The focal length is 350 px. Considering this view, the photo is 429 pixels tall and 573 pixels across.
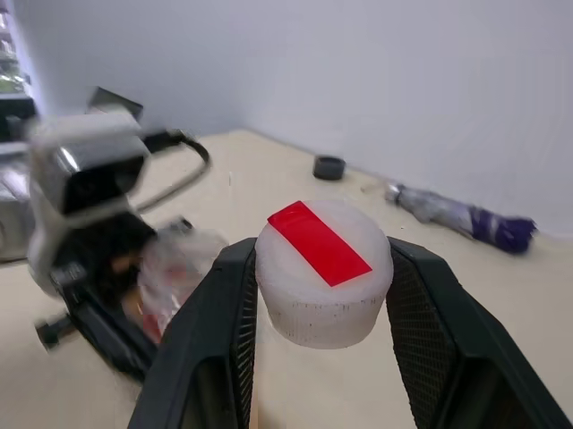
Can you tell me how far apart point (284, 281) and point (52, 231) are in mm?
156

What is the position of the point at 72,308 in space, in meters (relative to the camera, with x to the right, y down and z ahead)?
(-0.101, 0.046, 0.168)

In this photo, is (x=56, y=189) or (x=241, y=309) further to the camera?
(x=56, y=189)

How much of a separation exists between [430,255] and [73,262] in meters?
0.17

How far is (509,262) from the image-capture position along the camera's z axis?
0.50 metres

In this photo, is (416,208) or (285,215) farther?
(416,208)

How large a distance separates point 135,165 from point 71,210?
3.8 cm

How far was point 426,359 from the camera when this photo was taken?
6.8cm

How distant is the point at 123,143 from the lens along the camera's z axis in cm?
16.7

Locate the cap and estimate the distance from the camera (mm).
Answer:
(324, 270), 82 mm

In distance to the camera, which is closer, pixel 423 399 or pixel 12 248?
pixel 423 399

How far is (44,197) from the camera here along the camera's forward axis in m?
0.17

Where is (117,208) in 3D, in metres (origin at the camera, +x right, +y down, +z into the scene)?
(-0.094, -0.003, 0.201)

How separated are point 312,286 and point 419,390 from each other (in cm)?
3.0

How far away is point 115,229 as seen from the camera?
0.639ft

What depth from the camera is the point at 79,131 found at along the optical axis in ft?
0.51

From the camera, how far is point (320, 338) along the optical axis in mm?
84

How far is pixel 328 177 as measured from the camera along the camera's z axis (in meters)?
0.71
